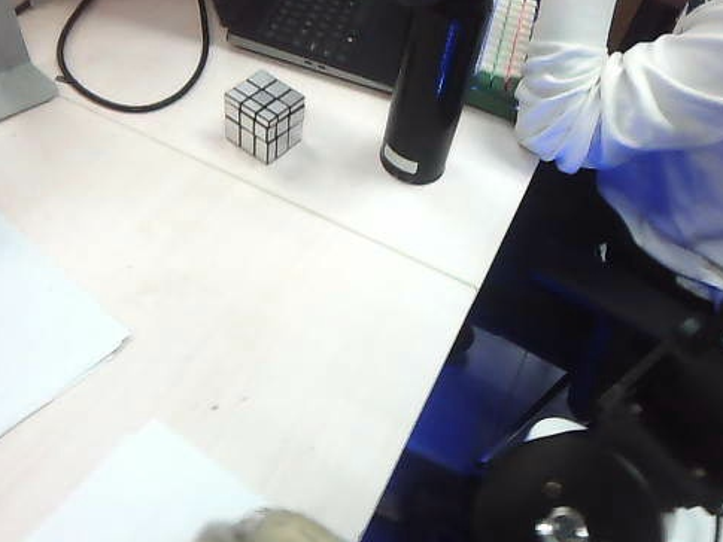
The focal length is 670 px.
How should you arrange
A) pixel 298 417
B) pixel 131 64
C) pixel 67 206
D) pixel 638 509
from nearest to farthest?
1. pixel 638 509
2. pixel 298 417
3. pixel 67 206
4. pixel 131 64

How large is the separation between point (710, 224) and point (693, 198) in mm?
36

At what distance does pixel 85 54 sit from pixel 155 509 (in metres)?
0.534

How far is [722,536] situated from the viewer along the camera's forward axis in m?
0.534

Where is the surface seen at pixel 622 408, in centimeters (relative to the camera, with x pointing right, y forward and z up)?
(10.3, 25.9, -5.4)

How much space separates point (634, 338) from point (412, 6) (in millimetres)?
527

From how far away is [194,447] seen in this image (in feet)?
1.729

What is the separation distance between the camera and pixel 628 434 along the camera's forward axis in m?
0.247

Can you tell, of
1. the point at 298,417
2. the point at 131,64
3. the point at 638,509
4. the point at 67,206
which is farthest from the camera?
the point at 131,64

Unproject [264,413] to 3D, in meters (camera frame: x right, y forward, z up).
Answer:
(-0.079, 0.552, -0.116)

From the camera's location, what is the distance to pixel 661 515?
21.1cm

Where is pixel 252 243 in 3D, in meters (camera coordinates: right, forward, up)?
(-0.104, 0.660, 0.026)

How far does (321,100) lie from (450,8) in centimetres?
25.1

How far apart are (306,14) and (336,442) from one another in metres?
0.562

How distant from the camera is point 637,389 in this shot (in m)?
0.285

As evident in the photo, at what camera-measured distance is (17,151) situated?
69.2 cm

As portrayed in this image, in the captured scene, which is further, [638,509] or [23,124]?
[23,124]

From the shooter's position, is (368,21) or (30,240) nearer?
(30,240)

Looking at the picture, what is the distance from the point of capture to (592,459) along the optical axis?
0.221 meters

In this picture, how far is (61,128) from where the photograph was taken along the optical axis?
28.30 inches

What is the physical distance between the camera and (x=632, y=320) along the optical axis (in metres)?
0.823

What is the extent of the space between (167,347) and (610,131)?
48.1 cm

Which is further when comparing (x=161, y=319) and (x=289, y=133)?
(x=289, y=133)
